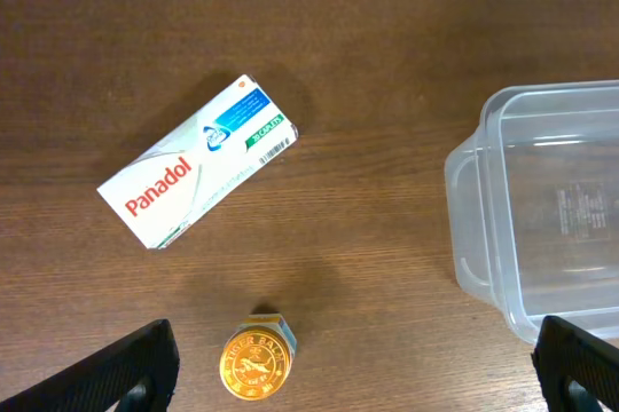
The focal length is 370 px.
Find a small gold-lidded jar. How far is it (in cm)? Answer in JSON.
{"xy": [258, 355], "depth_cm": 20.8}
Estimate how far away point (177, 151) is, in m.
0.23
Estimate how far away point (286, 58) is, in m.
0.28
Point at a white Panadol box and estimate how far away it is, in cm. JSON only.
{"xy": [177, 181], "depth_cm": 23.3}
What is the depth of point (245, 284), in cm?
26.2
